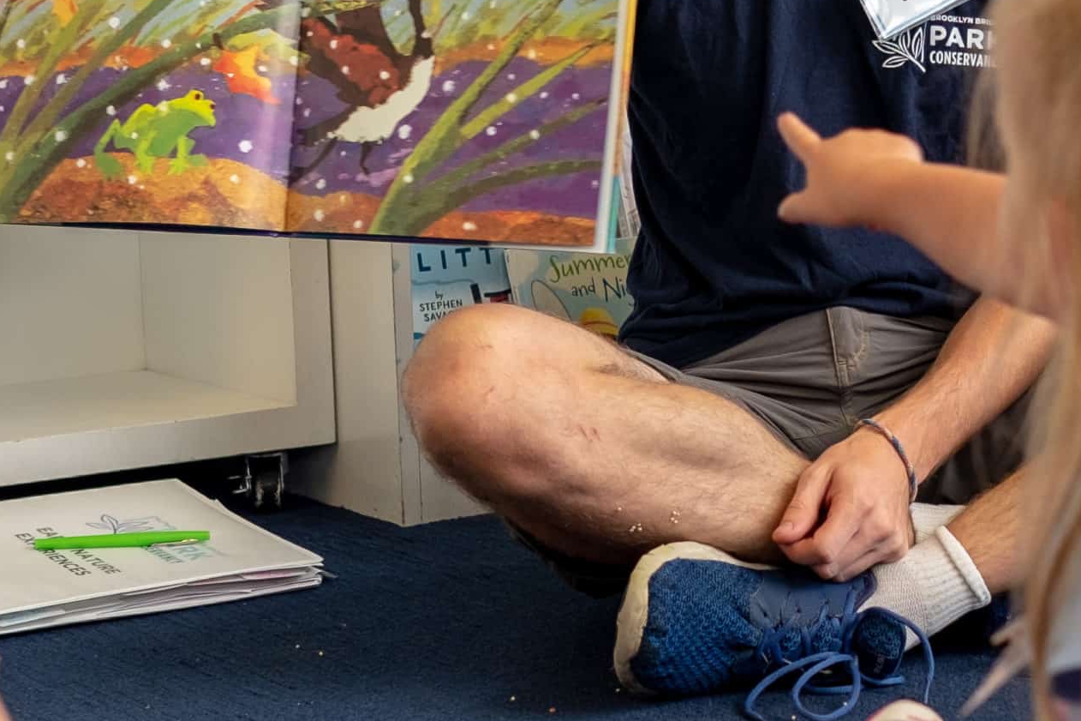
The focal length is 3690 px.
**From where this photo was taken, how far away is the green marker?
A) 2.0 ft
B) 0.9 ft
C) 4.3 ft
D) 9.0 ft**
D

**From where this photo was taken, how far away is the spot at pixel (368, 339)?
A) 9.6 ft
B) 16.1 ft
C) 26.7 ft**
A

**From where this photo was taken, how far away is the open picture book near (298, 49)?
A) 8.2 ft
B) 15.8 ft**
A

**From where this photo was taken, how far away is the spot at pixel (779, 75)?
A) 4.4 ft
B) 8.6 ft**
B

**From where this photo was taken, how far away is the blue sneaker near (756, 633)?
A) 31.1 ft
B) 15.8 ft
C) 4.1 ft
D) 8.0 ft**
D

